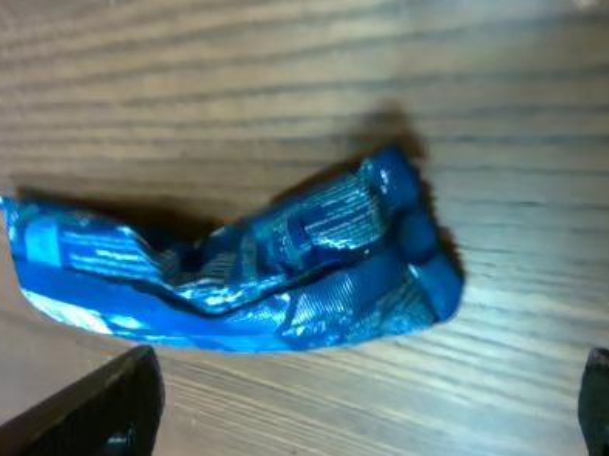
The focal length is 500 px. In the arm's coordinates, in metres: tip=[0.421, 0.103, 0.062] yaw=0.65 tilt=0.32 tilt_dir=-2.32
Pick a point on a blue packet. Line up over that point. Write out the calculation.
Blue packet: at (326, 272)
Going straight down, the gripper lands at: (438, 209)
Error right in the picture: about -0.026 m
Error up in the picture: about -0.011 m
Picture right, in the arm's axes = (cos(yaw), sin(yaw)) = (cos(0.65), sin(0.65)) = (0.796, 0.605)
Picture up, in the arm's axes = (-sin(yaw), cos(yaw)) = (-0.605, 0.796)
Move = error right * picture right + error up * picture up = -0.026 * (0.796, 0.605) + (-0.011) * (-0.605, 0.796) = (-0.014, -0.024) m
New position = tip + move = (0.421, 0.103) + (-0.014, -0.024) = (0.407, 0.079) m
Length of the move = sqrt((-0.014)^2 + (-0.024)^2) = 0.028 m
Lined up to begin with (within 0.02 m)? 0.028 >= 0.02, so no
